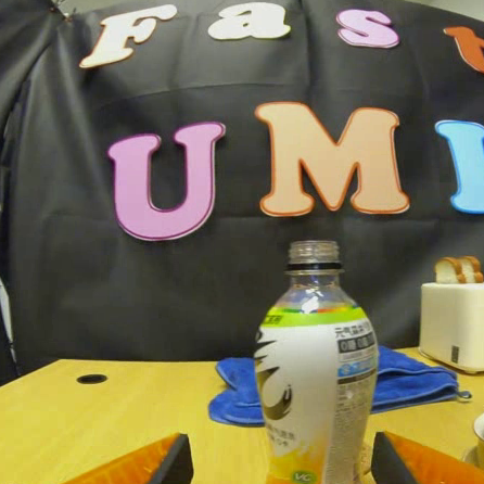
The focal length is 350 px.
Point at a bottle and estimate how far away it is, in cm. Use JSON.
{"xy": [314, 342], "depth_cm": 15.3}
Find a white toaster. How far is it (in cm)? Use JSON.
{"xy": [469, 315], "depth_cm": 49.1}
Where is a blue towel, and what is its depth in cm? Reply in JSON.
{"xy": [410, 382], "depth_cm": 43.4}
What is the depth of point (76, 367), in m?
0.617
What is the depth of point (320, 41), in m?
0.710
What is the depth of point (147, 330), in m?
0.711
